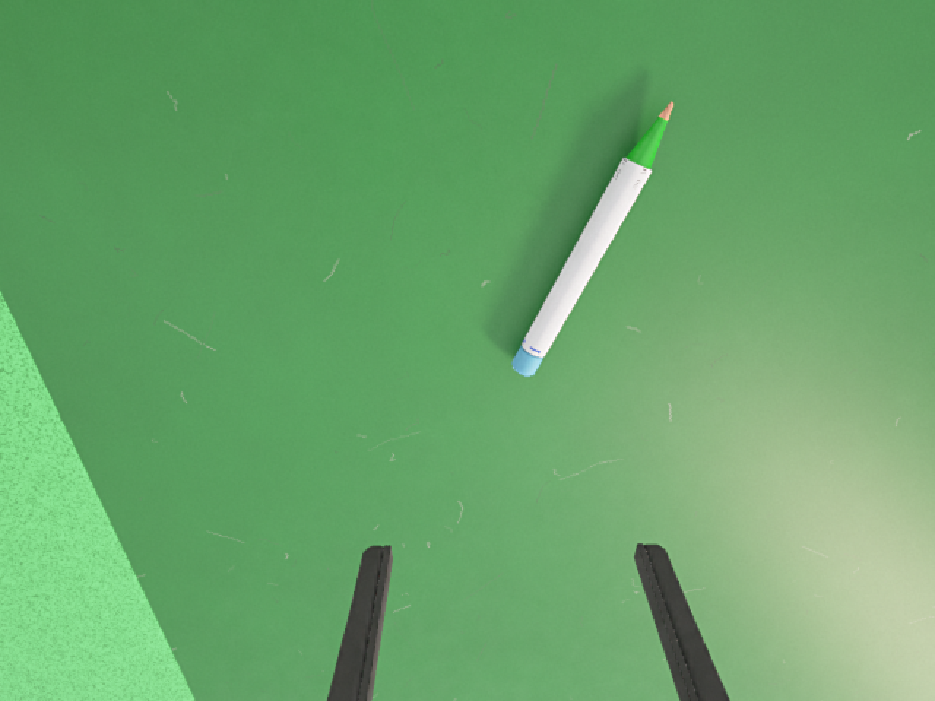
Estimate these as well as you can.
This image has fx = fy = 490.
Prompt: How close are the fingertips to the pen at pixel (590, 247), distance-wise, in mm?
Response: 104 mm

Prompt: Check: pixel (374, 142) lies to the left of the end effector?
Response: yes

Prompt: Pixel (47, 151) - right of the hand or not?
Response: no

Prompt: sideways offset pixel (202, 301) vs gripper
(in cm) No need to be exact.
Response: left 12 cm

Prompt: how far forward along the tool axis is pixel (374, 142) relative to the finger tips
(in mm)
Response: 95 mm

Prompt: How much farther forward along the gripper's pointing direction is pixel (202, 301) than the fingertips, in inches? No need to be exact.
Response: 4 in

